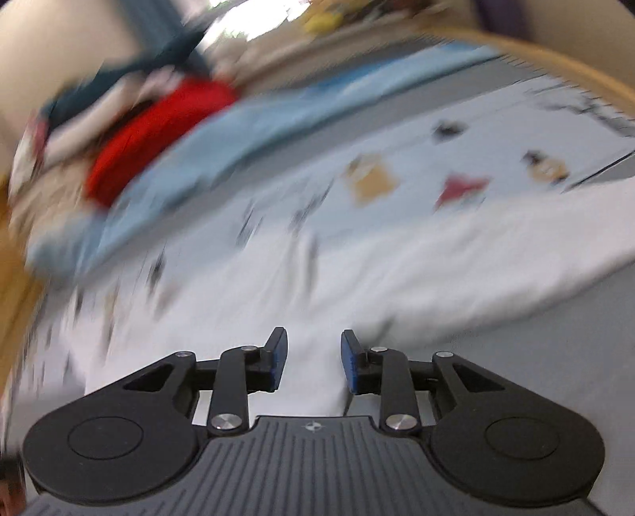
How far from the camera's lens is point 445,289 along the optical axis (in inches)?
9.91

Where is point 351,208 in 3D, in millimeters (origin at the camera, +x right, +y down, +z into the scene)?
(48, -76, 386)

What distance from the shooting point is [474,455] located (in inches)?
1.68

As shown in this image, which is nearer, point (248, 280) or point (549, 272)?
point (549, 272)

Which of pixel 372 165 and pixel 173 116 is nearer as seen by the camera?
pixel 372 165

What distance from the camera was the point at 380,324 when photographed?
0.855 feet

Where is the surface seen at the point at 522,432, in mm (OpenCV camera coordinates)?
(45, 36, 45)

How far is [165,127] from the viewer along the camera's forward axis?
68.0 cm

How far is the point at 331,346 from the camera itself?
0.266 meters

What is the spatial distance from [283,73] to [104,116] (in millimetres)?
728

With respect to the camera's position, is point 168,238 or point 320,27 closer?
point 168,238

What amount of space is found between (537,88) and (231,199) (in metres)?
0.671

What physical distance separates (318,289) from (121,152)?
76.7 centimetres

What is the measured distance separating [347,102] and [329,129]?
0.106 meters

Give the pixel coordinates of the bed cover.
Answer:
(529, 351)

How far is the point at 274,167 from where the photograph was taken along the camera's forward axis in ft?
1.879

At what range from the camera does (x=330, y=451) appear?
4.9cm

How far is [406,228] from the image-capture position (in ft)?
1.053
